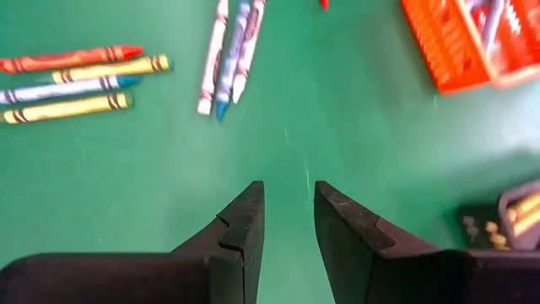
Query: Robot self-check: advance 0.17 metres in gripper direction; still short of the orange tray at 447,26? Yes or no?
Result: no
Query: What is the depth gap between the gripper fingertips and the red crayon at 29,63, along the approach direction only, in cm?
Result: About 9.9 centimetres, forward only.
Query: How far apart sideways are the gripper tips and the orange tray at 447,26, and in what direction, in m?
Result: Roughly 0.108 metres right.
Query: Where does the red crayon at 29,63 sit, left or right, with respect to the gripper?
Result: I'm going with left.
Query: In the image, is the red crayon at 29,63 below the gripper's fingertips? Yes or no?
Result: No.
